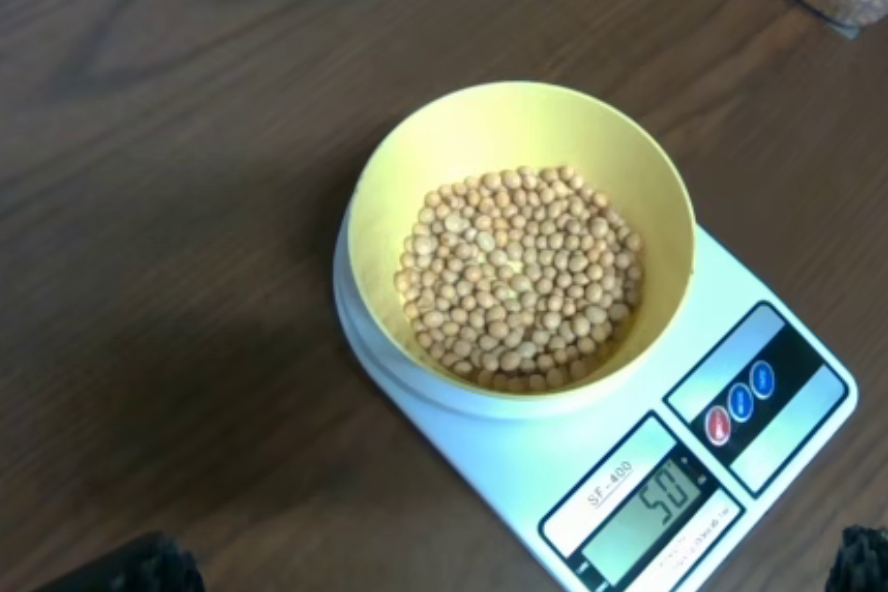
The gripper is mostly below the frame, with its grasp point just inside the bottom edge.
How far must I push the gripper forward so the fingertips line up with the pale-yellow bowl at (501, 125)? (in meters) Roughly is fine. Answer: About 0.21 m along the axis.
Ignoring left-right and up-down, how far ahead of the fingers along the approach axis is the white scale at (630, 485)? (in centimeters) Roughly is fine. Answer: I'd say 15 cm.
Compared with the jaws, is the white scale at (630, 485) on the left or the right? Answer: Going by the photo, right.
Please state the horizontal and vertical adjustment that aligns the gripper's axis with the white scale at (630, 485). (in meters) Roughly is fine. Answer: Move the gripper 0.04 m right and 0.10 m down.
